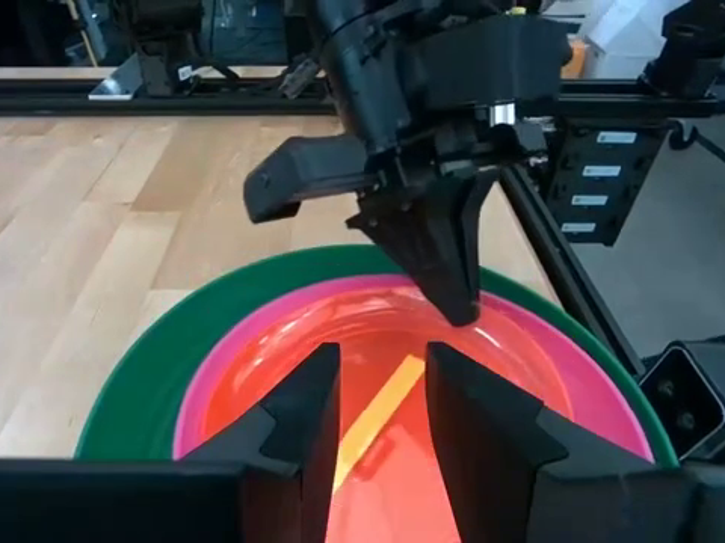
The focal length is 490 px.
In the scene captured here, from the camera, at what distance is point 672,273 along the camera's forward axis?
69.52 inches

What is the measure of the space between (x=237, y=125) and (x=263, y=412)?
52.2 cm

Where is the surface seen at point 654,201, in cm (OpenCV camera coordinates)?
(124.2, -29.9, 214.7)

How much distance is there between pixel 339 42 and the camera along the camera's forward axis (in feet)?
0.720

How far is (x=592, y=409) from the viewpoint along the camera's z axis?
9.09 inches

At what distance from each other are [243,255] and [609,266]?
172.1cm

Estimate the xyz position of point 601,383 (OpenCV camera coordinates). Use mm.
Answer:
(113, 53, 236)

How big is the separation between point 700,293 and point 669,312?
179 millimetres

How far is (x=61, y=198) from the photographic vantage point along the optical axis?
0.418 meters

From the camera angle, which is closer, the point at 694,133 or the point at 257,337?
the point at 257,337

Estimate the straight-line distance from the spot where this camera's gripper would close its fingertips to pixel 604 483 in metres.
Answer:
0.065

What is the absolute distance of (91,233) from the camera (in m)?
0.381

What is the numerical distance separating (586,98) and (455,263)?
44.3 cm

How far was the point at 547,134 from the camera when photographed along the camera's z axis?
590 mm

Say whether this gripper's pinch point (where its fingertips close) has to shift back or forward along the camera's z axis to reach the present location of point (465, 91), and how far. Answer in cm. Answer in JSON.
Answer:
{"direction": "forward", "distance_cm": 8.9}

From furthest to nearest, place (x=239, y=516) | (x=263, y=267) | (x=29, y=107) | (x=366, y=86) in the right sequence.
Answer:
(x=29, y=107) → (x=263, y=267) → (x=366, y=86) → (x=239, y=516)

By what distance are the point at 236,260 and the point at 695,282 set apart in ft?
6.067

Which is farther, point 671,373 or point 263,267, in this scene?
point 263,267

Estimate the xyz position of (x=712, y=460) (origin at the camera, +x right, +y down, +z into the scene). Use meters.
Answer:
(0.154, 0.084, 0.223)

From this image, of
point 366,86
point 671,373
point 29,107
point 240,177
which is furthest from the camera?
point 29,107

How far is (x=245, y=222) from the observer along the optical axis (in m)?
0.398

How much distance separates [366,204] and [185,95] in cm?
41.4

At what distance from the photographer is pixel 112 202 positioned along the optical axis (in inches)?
16.32

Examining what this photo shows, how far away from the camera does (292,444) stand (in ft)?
0.201

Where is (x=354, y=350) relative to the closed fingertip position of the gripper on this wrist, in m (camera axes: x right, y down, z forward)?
(-0.009, 0.023, 0.157)

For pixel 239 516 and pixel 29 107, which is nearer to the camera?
pixel 239 516

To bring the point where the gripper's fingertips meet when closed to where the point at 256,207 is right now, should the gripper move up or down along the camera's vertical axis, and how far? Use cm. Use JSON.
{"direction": "up", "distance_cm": 4.9}
